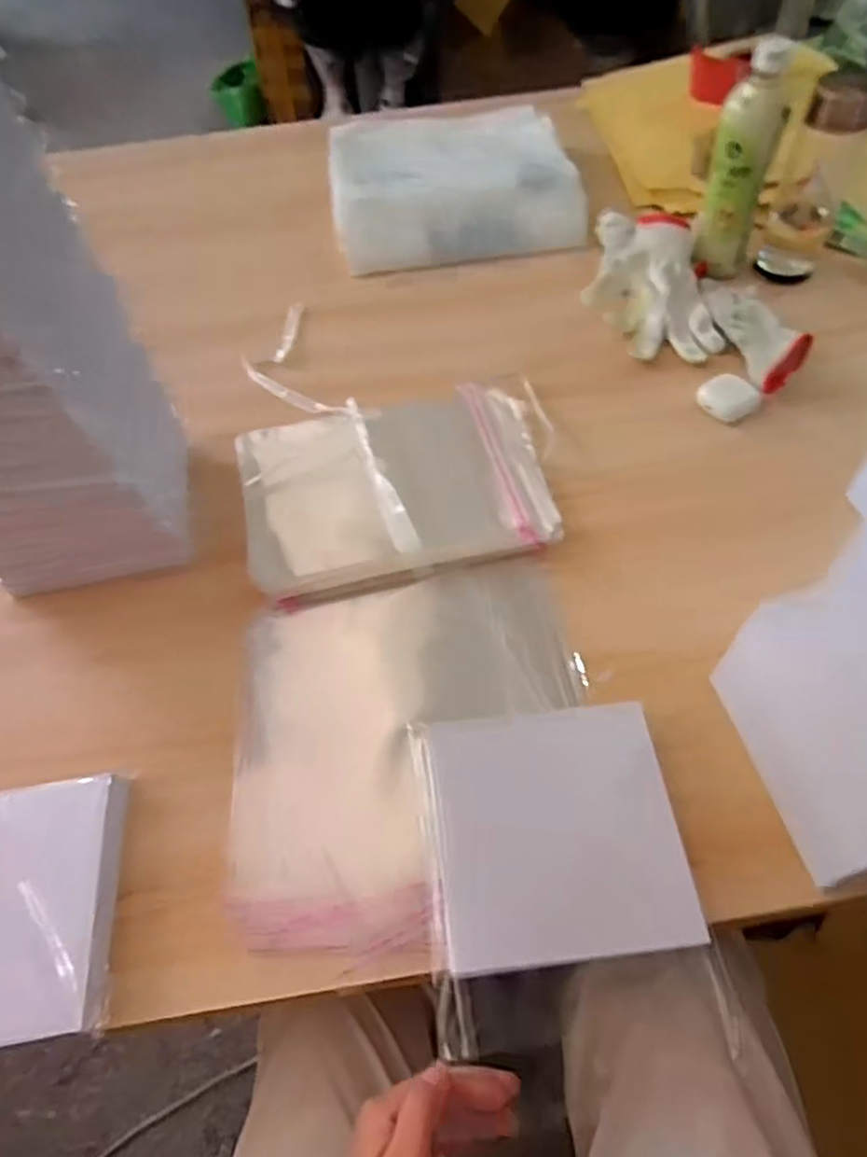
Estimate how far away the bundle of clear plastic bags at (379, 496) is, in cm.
60.8
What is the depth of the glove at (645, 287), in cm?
75.0
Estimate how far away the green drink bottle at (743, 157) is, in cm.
71.0
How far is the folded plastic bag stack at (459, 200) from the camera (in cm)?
89.0
